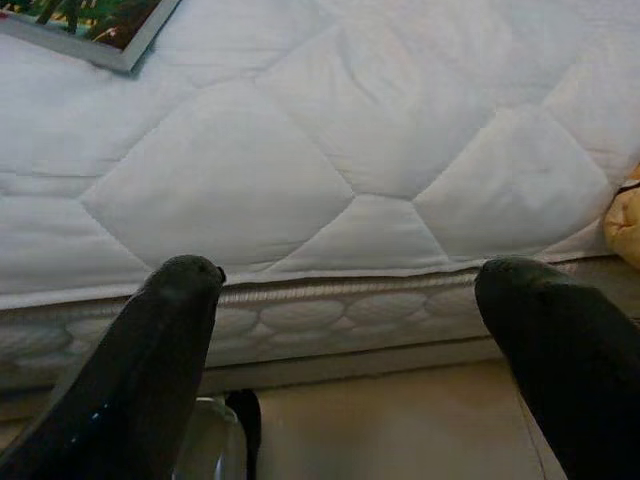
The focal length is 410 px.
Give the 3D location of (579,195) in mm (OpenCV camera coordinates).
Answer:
(180, -28, 281)

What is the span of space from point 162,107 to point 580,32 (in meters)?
0.292

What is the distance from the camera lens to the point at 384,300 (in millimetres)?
321

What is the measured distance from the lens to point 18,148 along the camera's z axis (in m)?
0.212

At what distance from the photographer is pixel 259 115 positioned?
23.4cm

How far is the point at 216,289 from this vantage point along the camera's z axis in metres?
0.094

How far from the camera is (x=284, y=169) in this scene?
0.235 m

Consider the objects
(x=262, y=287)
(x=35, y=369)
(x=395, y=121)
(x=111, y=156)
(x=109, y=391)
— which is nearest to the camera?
(x=109, y=391)

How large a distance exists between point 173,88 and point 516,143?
21.7 cm

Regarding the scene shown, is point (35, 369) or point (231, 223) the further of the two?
point (35, 369)

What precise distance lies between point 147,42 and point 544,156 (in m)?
0.259

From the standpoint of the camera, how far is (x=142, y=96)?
22.5 centimetres

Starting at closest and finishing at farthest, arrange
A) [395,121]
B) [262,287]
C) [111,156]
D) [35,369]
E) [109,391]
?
[109,391] < [111,156] < [395,121] < [262,287] < [35,369]

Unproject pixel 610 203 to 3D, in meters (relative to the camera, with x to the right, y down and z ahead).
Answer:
(0.208, -0.023, 0.289)

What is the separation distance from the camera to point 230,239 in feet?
0.787

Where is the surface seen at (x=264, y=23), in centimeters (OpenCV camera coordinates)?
(-3.5, -13.2, 25.1)

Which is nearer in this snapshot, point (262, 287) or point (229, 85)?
point (229, 85)

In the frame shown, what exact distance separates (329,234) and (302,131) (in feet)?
0.212

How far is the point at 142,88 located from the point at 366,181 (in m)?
0.139

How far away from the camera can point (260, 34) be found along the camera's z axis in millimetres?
248

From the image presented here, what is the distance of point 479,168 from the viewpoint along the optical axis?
26.2 cm

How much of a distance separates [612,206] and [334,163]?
20.2cm

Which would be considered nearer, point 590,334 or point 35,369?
point 590,334
